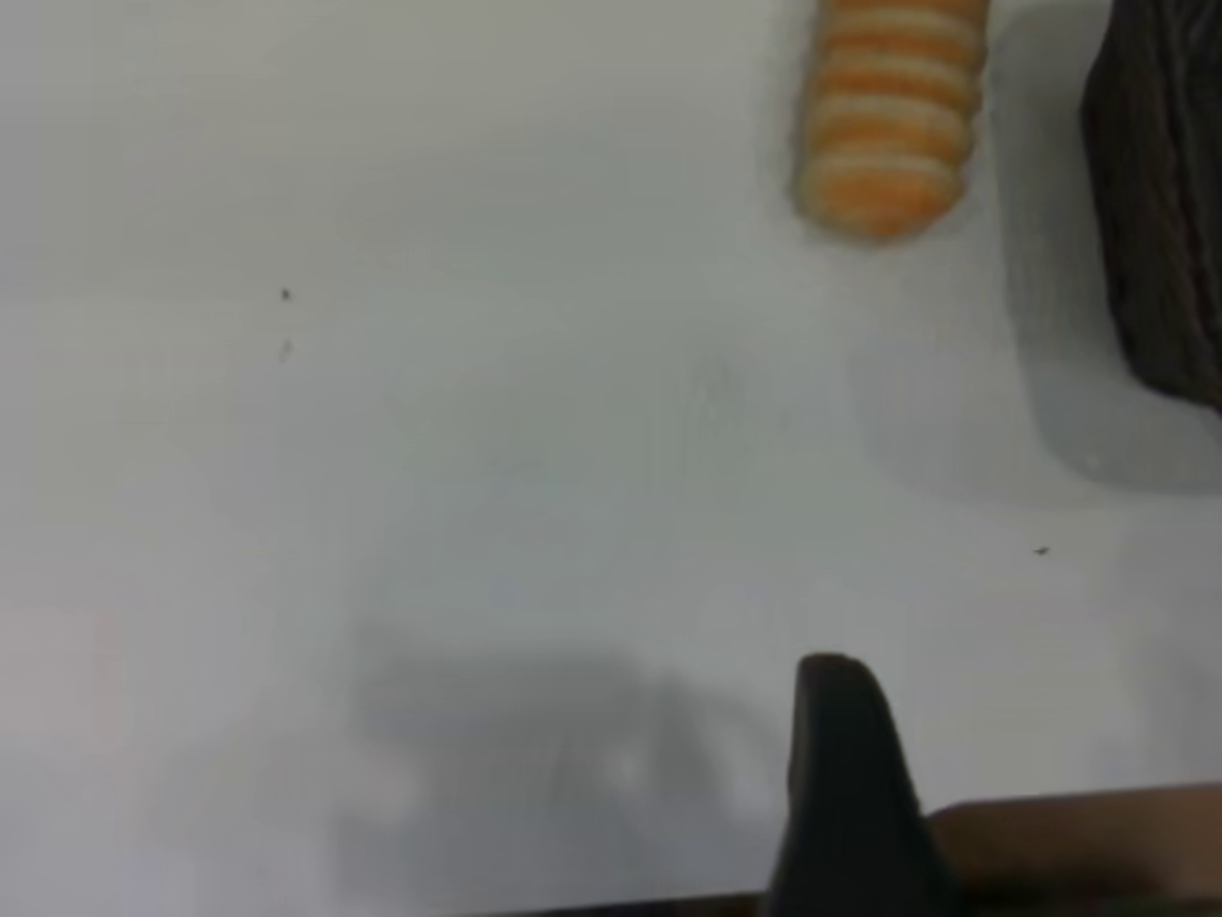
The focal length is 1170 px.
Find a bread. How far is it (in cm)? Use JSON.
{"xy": [892, 117], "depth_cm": 41.8}
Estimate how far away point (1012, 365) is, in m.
0.45
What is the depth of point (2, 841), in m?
0.41
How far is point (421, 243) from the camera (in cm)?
44.8
